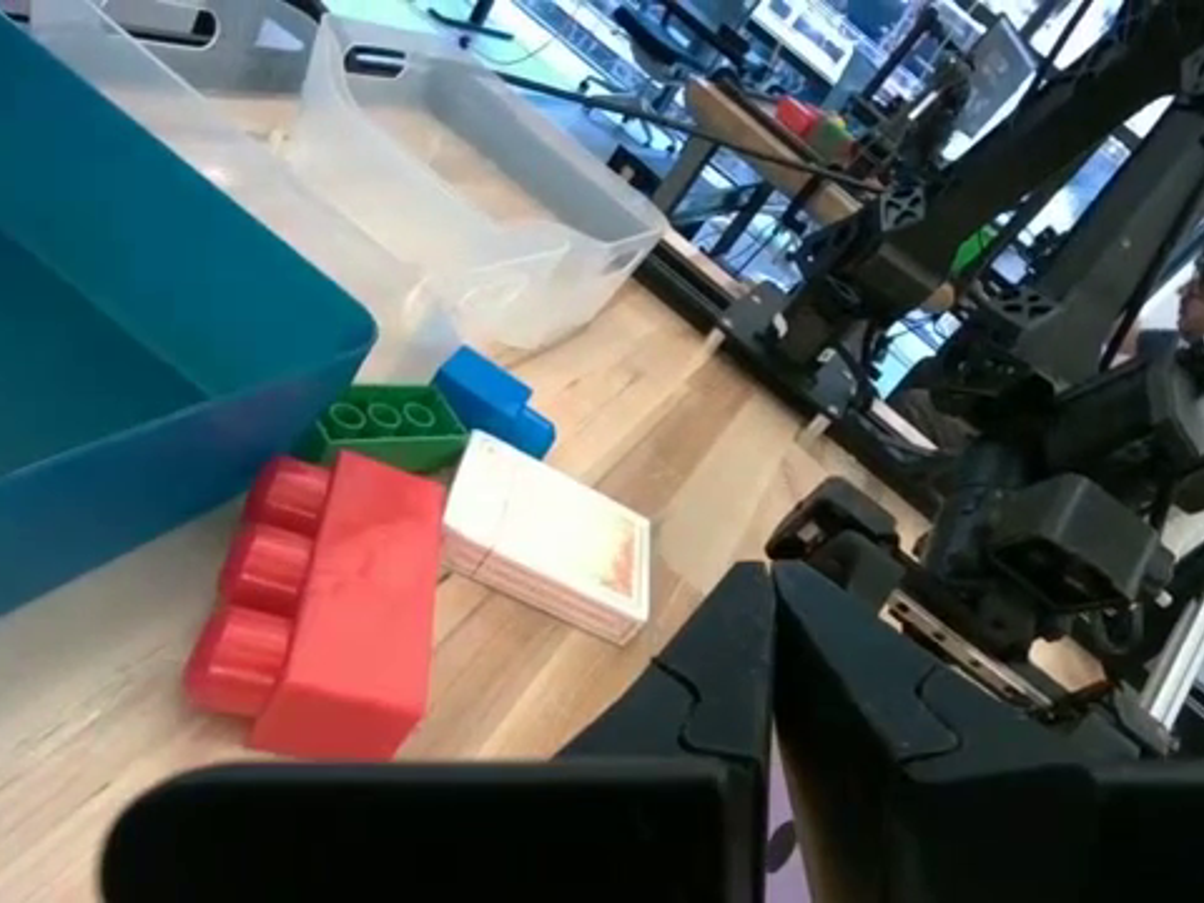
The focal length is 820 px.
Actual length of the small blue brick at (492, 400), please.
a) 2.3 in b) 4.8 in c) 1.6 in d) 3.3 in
a
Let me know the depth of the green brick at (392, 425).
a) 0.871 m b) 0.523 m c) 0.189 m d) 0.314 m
d
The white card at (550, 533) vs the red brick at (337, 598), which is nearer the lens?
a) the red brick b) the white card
a
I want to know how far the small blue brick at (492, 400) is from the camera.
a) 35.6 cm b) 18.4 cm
a
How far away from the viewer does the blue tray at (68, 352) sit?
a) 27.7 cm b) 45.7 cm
a
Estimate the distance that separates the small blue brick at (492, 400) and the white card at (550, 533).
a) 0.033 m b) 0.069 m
b
